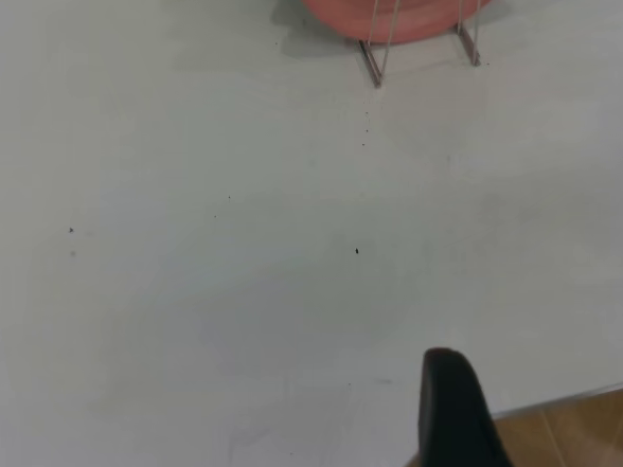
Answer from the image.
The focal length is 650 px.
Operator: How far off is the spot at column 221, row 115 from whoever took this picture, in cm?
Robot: approximately 53.6cm
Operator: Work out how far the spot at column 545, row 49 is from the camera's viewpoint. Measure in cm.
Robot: approximately 54.9cm
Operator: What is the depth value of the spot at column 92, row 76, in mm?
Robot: approximately 562mm
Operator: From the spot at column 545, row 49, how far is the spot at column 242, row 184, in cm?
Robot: approximately 27.8cm
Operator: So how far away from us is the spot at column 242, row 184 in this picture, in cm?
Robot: approximately 50.5cm
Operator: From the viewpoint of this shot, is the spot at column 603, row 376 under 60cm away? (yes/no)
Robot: yes
